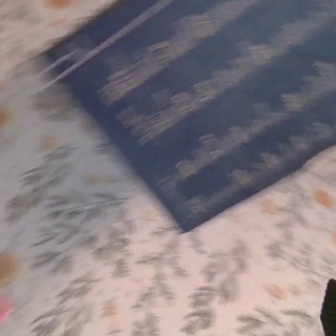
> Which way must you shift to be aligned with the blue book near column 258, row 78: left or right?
Right.
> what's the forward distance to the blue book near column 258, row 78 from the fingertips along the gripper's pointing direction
Roughly 11.8cm.
